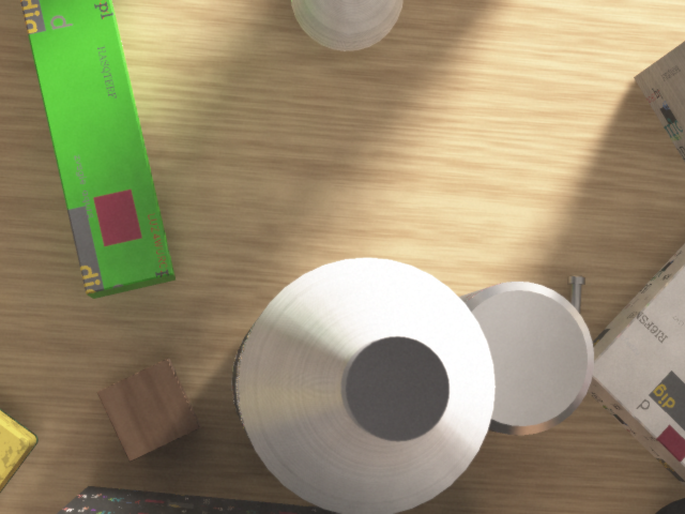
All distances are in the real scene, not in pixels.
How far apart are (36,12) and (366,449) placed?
33.6 centimetres

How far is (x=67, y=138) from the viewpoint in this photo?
25.79 inches

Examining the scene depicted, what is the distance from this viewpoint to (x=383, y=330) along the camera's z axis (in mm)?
419

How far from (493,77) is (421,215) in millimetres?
83

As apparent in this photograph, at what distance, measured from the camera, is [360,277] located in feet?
1.49

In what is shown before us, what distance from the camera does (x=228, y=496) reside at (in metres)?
0.69

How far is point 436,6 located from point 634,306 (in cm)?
18.7

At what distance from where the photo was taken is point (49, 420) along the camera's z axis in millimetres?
684

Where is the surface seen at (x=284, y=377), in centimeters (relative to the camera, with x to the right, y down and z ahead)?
(-1.9, 3.9, 43.9)

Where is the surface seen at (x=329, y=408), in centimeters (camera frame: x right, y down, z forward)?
(-0.4, 4.6, 41.7)

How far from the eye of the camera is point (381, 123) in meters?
0.71

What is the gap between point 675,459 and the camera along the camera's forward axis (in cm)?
67.4

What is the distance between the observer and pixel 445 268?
709 mm
